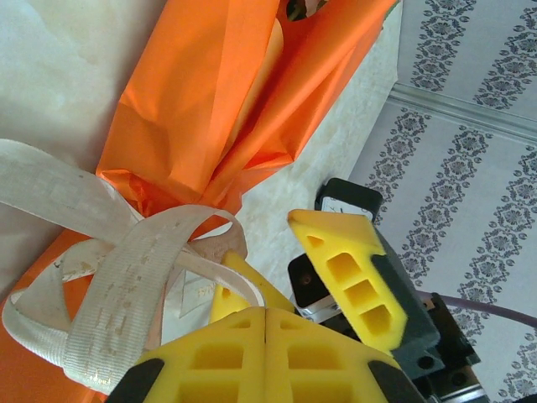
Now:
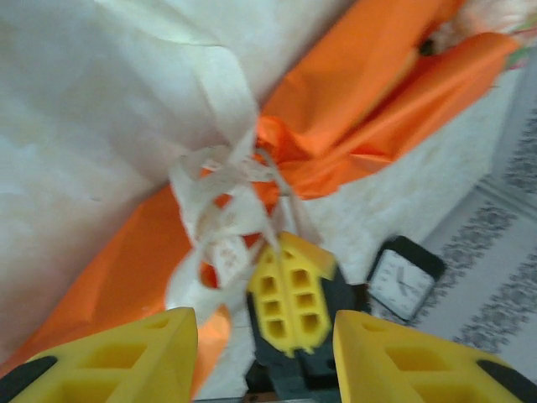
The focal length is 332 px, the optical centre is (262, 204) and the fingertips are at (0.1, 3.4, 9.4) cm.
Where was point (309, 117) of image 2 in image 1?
[167, 154]
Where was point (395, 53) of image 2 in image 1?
[252, 51]
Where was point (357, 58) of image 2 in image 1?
[204, 82]
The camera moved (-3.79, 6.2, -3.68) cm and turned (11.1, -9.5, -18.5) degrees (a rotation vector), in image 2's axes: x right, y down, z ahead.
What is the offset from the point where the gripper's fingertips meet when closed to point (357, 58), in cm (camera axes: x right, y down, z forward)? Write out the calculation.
Match in image 1: (204, 82)
Lens distortion: small
Corrected for the turn = (204, 82) rotated by (-11.1, 9.5, 18.5) degrees = (290, 148)
Disparity in y = 148 - 58 = 90 px
Pixels from centre = 148 - 204 = -56 px
Depth = (focal length × move down - pixels from centre × move ahead) / disparity = (332 × 6.2 - (-56) × (-3.68)) / 90 = (2058.4 - 206.08) / 90 = 1852.32 / 90 = 20.6 cm
Right of the camera ≈ 6.0 cm
Down from the camera ≈ -9.2 cm
Offset = (right, down, depth) - fingertips = (6.0, -9.2, 20.6) - (0.1, 3.4, 9.4) = (5.9, -12.6, 11.2) cm
If I closed now, would that point be between the fingertips? no
